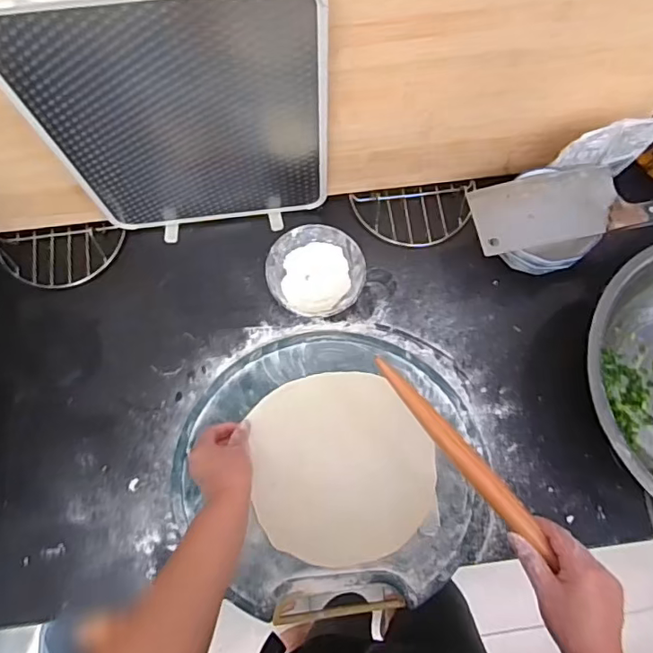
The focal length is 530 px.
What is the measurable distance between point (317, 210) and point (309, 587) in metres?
0.48

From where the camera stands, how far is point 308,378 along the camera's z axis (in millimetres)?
638

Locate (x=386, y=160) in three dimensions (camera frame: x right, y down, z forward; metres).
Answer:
(0.076, -0.213, 0.681)

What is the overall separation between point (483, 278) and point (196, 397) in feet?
1.33

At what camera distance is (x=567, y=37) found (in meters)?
0.57

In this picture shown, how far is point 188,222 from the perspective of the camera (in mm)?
733

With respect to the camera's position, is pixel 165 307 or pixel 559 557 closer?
pixel 559 557

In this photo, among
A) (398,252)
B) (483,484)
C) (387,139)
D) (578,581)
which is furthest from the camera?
(398,252)

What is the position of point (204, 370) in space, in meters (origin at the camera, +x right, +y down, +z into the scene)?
(-0.153, 0.055, 0.670)

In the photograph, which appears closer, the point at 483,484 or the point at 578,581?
the point at 578,581

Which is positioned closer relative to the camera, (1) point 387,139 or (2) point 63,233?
(1) point 387,139

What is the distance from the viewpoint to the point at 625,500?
2.078ft

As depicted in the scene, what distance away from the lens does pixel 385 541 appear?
606mm

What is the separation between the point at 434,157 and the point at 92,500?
59.5 cm

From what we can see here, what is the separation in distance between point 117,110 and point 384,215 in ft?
1.16

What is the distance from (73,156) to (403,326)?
0.43m

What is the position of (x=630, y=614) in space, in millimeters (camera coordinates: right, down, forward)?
(828, 786, 1447)

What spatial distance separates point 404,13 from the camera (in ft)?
1.70

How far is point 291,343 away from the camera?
2.211 ft

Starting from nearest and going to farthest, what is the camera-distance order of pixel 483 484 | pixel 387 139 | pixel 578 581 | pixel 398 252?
1. pixel 578 581
2. pixel 483 484
3. pixel 387 139
4. pixel 398 252

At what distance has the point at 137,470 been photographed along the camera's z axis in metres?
0.64

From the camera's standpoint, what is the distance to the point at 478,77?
587 millimetres

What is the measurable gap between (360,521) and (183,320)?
0.33 m
